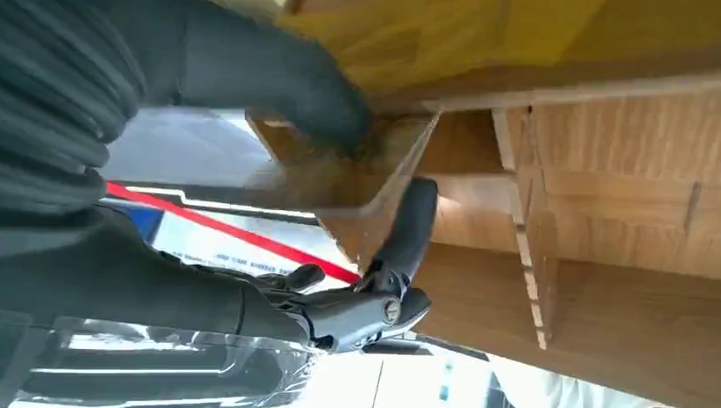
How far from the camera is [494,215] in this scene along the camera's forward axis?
0.208 metres

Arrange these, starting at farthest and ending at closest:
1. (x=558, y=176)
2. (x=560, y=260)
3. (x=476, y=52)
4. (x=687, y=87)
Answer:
(x=560, y=260)
(x=558, y=176)
(x=476, y=52)
(x=687, y=87)

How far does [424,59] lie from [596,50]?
1.86 inches

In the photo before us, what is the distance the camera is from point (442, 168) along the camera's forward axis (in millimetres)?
135

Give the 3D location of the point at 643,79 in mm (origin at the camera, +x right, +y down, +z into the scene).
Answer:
(61, -27, 80)

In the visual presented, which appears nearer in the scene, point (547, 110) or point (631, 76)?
point (631, 76)

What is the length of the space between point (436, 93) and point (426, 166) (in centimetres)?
3.6

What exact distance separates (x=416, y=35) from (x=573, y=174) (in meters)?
0.087

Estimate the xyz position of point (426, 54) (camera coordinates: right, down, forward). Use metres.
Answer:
(0.021, -0.048, 0.119)

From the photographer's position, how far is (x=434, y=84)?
0.111 metres

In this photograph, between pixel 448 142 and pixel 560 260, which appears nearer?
pixel 448 142

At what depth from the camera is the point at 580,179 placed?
15.5 cm

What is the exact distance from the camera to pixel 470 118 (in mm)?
139

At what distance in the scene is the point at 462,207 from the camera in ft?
0.695

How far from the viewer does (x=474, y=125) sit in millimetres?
137

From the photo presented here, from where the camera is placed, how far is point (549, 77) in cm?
9.3
